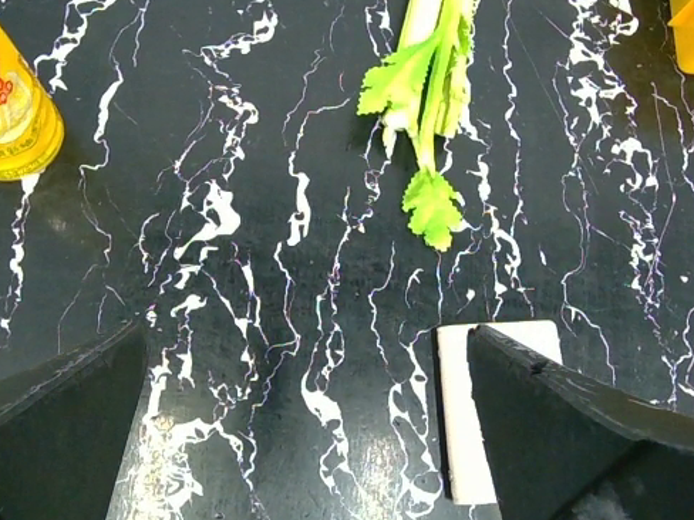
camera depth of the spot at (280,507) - 31.9 cm
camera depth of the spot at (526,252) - 38.6 cm
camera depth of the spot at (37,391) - 9.0 cm
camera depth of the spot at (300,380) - 34.0 cm
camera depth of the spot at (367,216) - 37.6 cm
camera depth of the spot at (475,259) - 37.9 cm
